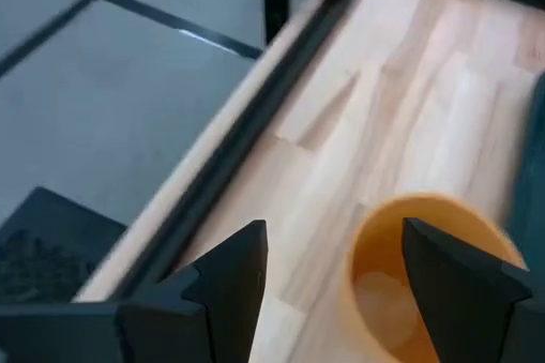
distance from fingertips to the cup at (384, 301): 0.147 meters
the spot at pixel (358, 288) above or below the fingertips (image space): below
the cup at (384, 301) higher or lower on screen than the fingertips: lower
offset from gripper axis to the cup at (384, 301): 0.045 meters to the right; 0.104 meters down
